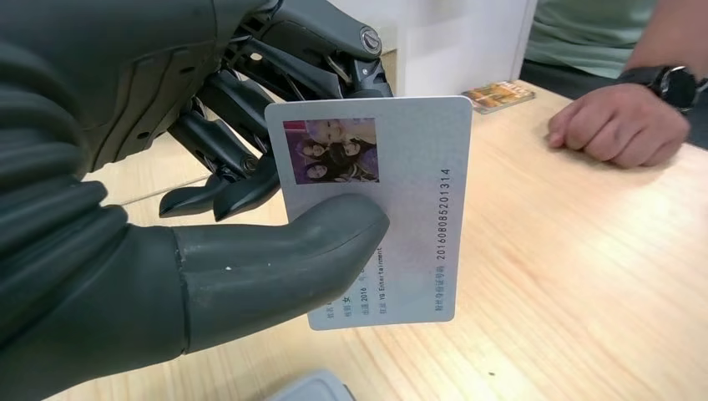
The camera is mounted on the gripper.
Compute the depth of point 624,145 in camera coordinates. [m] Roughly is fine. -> 0.34 m
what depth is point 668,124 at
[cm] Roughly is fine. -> 33 cm
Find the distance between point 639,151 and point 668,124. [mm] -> 32 mm
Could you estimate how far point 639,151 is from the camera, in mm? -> 339 mm
